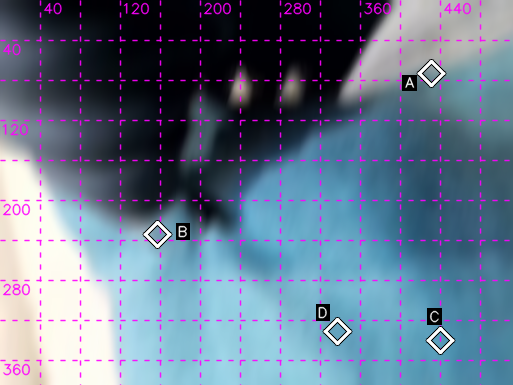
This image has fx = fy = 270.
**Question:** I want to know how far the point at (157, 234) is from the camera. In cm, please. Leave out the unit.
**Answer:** 9.7

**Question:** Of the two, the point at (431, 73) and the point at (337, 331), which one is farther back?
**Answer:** point at (431, 73)

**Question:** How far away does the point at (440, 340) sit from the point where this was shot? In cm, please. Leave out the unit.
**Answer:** 8.8

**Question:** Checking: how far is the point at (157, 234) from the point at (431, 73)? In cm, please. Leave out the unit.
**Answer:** 12.8

